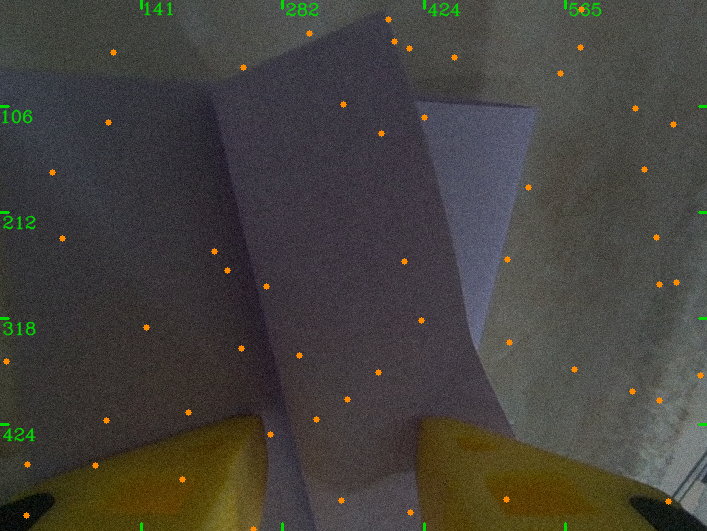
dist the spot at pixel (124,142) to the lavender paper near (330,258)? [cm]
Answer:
3.1 centimetres
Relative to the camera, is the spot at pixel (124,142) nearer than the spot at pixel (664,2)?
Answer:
Yes
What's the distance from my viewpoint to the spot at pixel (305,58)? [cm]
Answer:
6.5 centimetres
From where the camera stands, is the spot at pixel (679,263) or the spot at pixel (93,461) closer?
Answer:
The spot at pixel (93,461)
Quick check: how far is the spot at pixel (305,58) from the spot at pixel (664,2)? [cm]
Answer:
13.7 centimetres
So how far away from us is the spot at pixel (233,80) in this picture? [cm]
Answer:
6.5 centimetres
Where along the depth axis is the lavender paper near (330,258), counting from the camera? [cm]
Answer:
7.5 centimetres
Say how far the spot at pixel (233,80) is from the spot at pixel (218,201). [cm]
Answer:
1.7 centimetres
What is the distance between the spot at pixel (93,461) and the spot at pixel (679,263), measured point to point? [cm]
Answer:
25.8 centimetres
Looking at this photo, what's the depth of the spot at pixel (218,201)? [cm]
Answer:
7.4 centimetres
